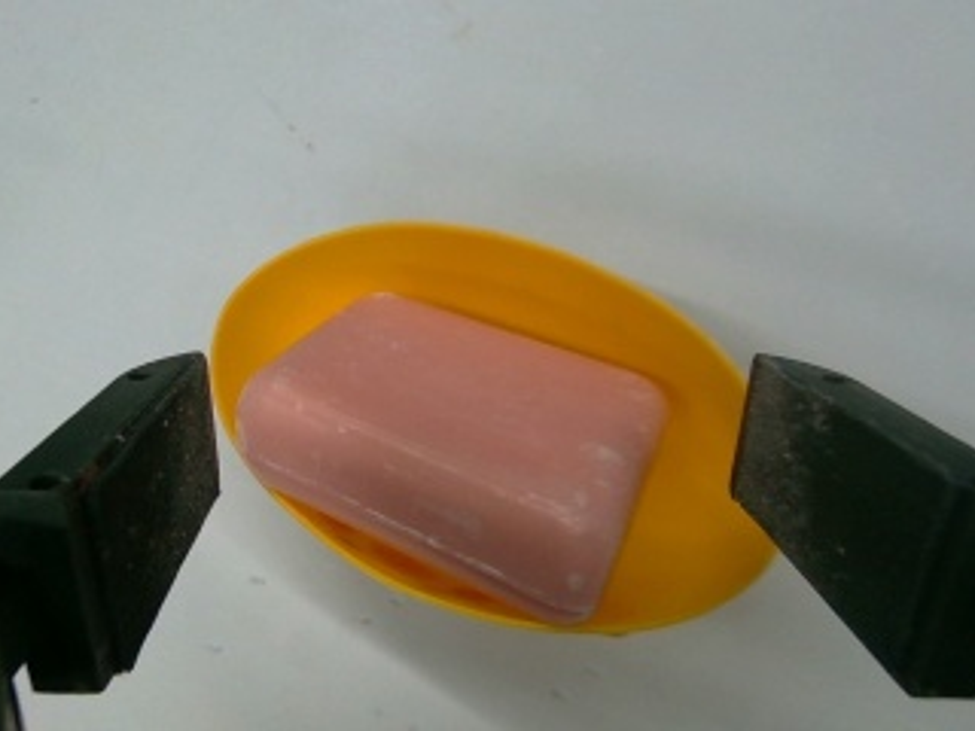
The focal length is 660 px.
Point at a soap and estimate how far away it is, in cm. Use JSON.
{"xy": [461, 437], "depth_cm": 12.0}
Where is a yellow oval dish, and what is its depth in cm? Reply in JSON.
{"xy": [504, 281], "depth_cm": 15.5}
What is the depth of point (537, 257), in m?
0.146
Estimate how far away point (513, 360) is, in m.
0.140
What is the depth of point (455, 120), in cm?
23.4
